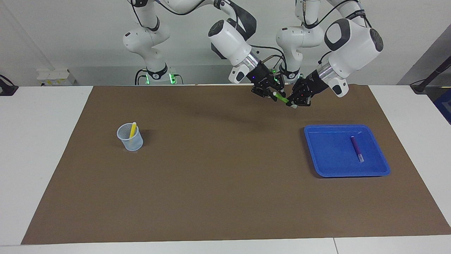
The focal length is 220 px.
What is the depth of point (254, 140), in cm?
103.0
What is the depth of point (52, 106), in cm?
112.6
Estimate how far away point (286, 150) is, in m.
1.004
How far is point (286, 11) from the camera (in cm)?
155.0
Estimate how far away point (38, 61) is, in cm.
177.1
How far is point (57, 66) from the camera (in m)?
1.836
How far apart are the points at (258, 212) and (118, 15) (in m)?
1.578
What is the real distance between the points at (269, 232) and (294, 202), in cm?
16.0
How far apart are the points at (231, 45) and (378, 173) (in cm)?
81.9
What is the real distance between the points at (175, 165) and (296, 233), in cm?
55.1
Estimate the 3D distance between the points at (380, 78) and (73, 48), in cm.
277.4
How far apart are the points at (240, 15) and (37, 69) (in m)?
1.987
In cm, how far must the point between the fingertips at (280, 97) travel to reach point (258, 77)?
14.9
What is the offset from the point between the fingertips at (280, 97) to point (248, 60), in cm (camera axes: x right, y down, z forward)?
-13.6, -10.5, -13.1
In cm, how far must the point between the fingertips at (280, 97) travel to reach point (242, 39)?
27.3
